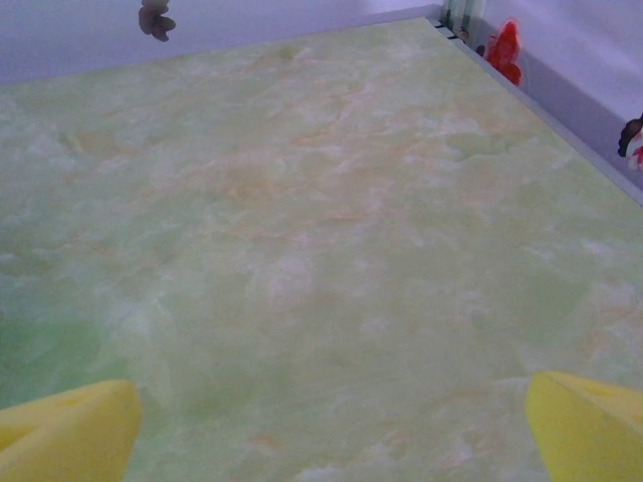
- How far back from the lens is the wall at 593,90?
A: 7.5 centimeters
B: 15.2 centimeters
C: 31.0 centimeters
D: 3.7 centimeters
- C
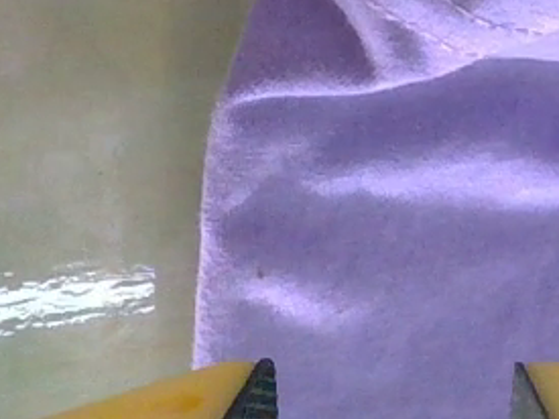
- How far back from the lens is point 383,348?
A: 7.3 centimeters
B: 30.7 centimeters
C: 14.9 centimeters
D: 3.5 centimeters
- C
